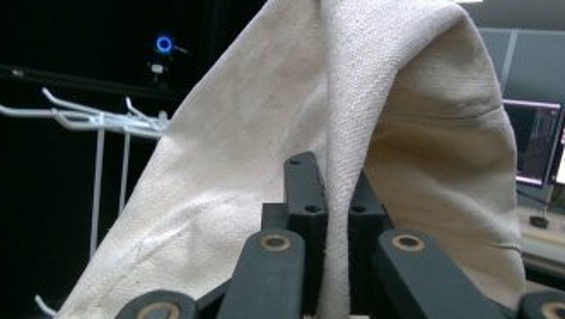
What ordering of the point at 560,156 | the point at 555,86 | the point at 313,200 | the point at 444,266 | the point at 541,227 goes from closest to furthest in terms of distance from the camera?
the point at 444,266 < the point at 313,200 < the point at 541,227 < the point at 560,156 < the point at 555,86

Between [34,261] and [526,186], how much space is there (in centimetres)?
210.5

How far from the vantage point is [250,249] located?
0.067 m

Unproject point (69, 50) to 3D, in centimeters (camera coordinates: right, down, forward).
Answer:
(-71.0, -36.4, 123.2)

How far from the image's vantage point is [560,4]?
2926mm

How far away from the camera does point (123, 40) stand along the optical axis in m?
1.365

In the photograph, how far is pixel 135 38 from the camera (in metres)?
1.397

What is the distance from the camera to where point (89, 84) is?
128.5 cm

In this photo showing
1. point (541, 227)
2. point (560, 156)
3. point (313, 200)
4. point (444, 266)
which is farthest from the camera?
point (560, 156)

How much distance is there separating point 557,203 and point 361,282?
213.7cm

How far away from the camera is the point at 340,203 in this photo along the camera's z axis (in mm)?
82

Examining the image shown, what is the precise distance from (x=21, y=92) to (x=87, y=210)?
1.447 feet

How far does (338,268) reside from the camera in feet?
0.254

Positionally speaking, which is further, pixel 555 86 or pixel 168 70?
pixel 555 86

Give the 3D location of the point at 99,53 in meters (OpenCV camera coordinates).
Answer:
(-0.644, -0.374, 1.308)

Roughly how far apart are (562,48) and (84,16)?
10.777ft

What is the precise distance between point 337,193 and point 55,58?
1.395 m

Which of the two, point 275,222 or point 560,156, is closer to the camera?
point 275,222

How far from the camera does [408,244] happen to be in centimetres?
7.1

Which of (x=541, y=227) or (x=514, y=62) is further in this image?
(x=514, y=62)

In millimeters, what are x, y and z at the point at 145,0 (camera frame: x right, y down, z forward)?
(-515, -600, 1399)

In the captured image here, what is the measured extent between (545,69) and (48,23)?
10.865 feet

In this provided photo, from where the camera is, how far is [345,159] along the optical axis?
0.284ft
